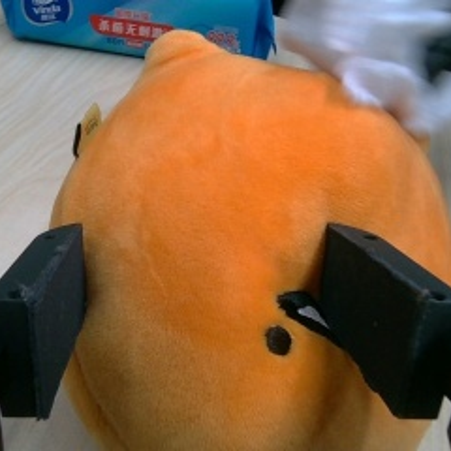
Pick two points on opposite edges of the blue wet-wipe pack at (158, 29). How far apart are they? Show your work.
Real span ≈ 19.8 cm
Endpoints: (10, 29), (273, 29)
Apparent span = 273 - 10 = 263 px
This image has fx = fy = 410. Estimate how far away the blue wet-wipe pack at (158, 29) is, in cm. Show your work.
Depth = focal length * real span / apparent span = 410 * 19.8 / 263 = 30.9 cm
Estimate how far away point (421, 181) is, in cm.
10.1
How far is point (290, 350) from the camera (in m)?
0.08
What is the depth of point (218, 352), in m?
0.08
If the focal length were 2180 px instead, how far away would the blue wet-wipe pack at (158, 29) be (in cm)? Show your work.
Depth = focal length * real span / apparent span = 2180 * 19.8 / 263 = 164.1 cm
